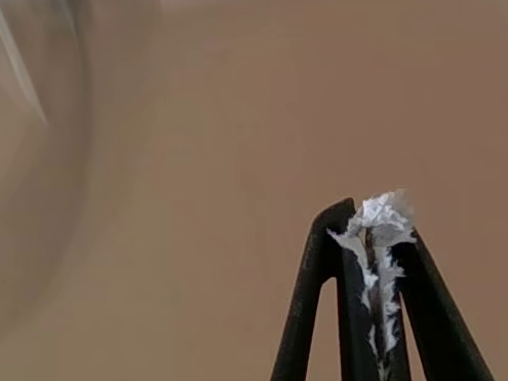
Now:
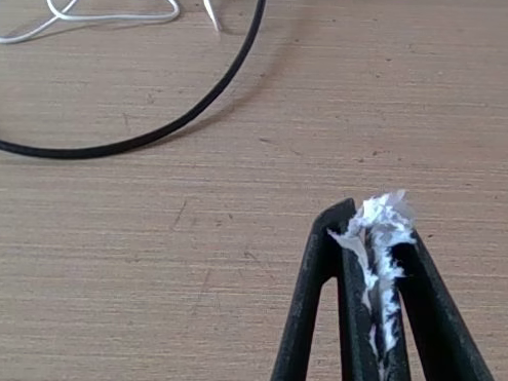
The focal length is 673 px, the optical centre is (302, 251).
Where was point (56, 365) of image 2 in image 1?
out of view
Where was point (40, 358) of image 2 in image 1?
out of view
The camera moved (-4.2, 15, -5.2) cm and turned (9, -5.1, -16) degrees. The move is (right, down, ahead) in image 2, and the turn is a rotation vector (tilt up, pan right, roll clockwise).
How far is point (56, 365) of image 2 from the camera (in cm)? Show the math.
Same point in image 1: out of view, so can't triangulate
Estimated depth ≈ 28.7 cm
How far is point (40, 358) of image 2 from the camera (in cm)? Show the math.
Same point in image 1: out of view, so can't triangulate
Estimated depth ≈ 28.8 cm
